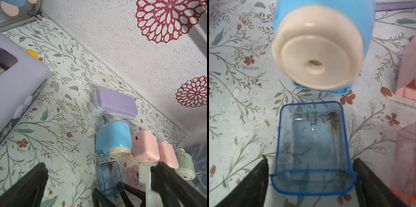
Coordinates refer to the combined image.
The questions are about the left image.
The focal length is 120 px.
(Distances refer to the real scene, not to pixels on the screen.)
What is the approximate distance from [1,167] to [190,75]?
0.631 m

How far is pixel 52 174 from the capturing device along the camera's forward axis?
8.36 inches

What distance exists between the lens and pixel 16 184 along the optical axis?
0.067 m

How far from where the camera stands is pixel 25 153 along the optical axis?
0.673ft

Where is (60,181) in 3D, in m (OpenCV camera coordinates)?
(-0.079, 0.134, 0.213)

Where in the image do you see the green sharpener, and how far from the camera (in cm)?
(186,163), 33.8 cm

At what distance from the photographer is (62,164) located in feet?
0.749

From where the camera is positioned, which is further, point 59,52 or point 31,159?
point 59,52

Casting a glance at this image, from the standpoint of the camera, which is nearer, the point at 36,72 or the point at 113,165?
the point at 36,72

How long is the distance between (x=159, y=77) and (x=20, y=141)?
0.534m

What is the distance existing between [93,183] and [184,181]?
0.217 metres

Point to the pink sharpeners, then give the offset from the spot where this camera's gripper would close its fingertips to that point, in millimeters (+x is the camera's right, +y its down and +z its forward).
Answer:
(144,147), offset (100, 50, 186)

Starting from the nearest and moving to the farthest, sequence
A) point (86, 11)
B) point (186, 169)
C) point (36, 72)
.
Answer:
1. point (36, 72)
2. point (186, 169)
3. point (86, 11)

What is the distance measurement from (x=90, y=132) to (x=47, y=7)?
1.578 ft

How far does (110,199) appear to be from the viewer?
247 mm

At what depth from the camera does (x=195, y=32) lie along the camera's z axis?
15.09 inches

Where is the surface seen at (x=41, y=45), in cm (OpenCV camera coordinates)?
(-18.2, -15.8, 34.0)

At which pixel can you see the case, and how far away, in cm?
(116, 102), 33.7 cm

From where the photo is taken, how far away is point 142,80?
0.546 metres

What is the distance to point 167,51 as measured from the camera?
0.442 meters
